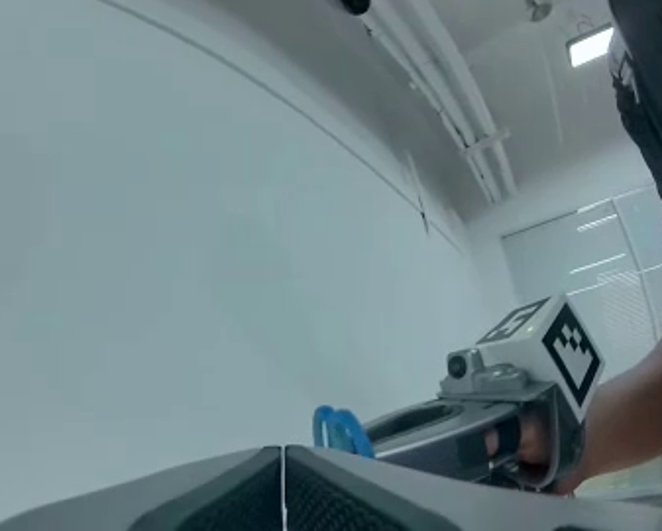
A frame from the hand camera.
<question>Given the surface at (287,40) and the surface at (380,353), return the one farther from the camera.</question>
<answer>the surface at (287,40)</answer>
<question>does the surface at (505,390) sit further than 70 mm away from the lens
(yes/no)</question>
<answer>yes</answer>
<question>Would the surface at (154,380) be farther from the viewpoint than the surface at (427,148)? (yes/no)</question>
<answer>no</answer>
